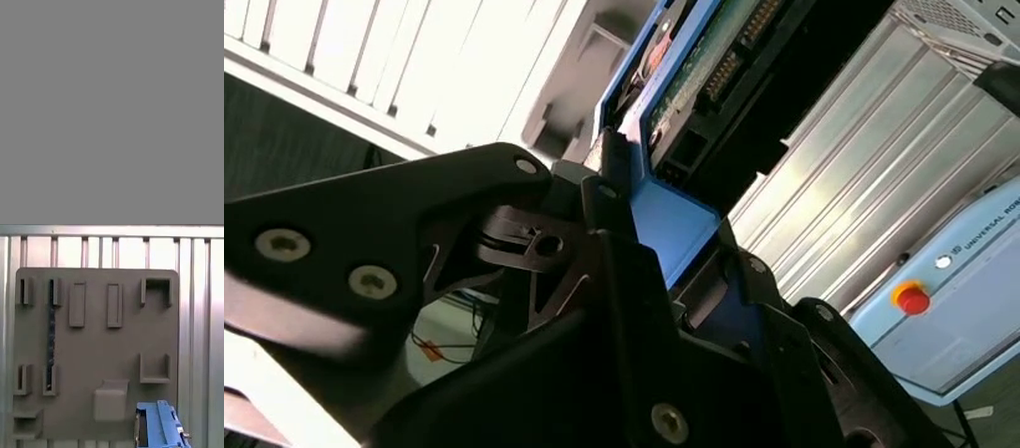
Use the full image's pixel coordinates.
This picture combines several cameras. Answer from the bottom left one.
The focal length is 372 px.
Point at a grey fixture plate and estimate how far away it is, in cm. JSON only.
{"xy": [95, 345], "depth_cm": 46.3}
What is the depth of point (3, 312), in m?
0.474
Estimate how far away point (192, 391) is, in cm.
47.6
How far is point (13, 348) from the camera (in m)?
0.472
